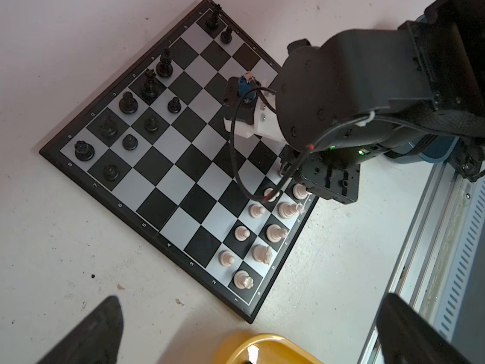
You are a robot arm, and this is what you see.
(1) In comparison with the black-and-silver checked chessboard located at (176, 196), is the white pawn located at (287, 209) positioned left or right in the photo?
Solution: right
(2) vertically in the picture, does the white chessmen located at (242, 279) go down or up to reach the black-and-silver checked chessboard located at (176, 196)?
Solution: up
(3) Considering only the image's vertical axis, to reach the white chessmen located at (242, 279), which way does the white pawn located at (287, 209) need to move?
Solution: down
